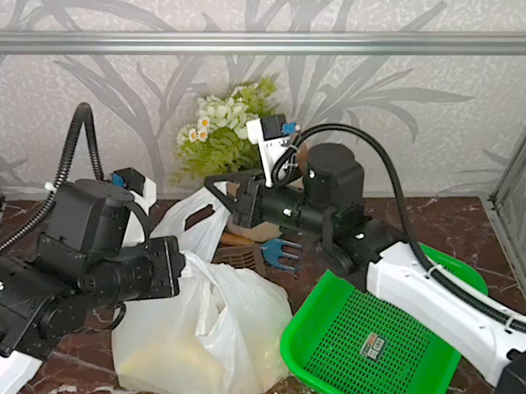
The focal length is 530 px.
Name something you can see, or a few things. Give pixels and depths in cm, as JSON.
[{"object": "small blue toy rake", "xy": [269, 251], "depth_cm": 111.3}]
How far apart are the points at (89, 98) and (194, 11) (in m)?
0.28
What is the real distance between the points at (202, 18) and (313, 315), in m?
0.57
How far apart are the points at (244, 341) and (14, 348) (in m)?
0.44
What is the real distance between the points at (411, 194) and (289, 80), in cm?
43.6
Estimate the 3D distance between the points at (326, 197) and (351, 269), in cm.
9.1
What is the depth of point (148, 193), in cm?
60.4
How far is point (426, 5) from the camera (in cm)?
93.5
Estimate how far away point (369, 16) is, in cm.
94.9
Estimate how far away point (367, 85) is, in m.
1.06
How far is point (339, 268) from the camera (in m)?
0.63
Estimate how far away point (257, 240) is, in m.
1.13
